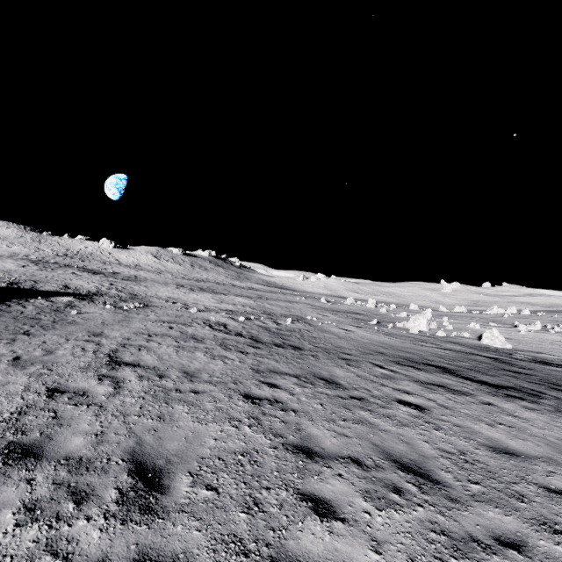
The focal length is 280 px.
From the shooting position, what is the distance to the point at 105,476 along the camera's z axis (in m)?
3.70

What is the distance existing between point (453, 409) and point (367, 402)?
2.39 meters

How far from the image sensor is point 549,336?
86.2 ft

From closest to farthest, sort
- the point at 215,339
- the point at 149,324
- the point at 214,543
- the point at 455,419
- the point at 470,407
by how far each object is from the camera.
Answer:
the point at 214,543 < the point at 455,419 < the point at 470,407 < the point at 215,339 < the point at 149,324

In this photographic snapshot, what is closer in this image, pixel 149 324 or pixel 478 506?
pixel 478 506

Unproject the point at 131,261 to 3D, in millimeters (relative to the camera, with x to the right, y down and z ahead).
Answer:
(-36298, -4790, 68125)

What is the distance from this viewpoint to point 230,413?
5.82 meters

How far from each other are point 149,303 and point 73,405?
18.1 metres

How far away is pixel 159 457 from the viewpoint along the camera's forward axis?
4207 mm

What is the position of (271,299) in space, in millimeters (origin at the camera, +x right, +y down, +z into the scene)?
(-1221, 2501, 37219)

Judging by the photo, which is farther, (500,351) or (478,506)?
(500,351)

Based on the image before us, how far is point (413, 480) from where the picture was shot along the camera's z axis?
4.37 m

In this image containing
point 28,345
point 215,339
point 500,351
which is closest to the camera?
point 28,345

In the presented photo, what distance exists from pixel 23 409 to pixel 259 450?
4320 millimetres

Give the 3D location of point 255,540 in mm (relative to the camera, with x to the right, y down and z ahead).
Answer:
(-271, 2812, 3045)

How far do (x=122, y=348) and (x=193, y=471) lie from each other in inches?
271

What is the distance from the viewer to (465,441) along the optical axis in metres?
5.84

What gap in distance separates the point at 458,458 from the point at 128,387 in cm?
694

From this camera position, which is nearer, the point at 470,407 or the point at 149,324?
the point at 470,407

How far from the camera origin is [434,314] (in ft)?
134

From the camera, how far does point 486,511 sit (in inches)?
154

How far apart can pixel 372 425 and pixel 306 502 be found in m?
2.89

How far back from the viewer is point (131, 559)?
269cm
